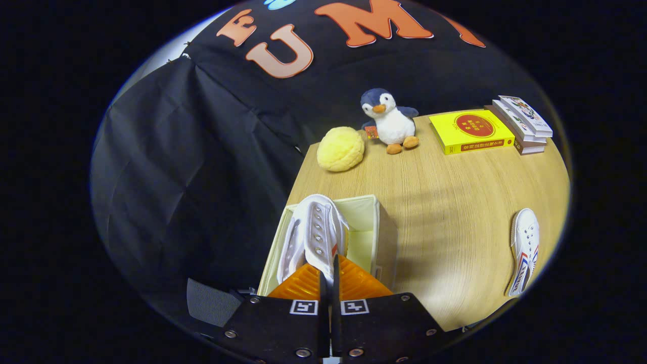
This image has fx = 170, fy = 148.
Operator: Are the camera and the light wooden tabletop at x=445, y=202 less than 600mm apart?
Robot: yes
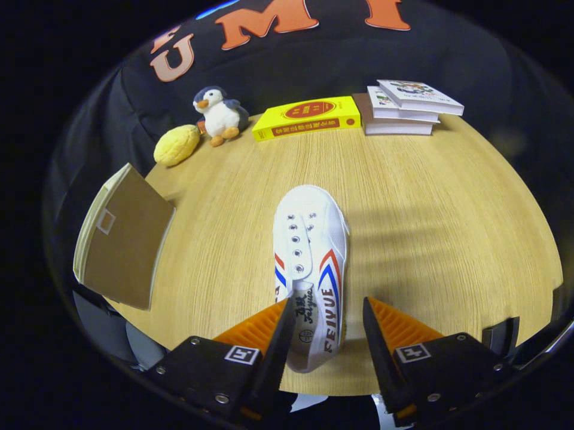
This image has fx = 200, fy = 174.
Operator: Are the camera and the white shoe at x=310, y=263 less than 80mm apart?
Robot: no
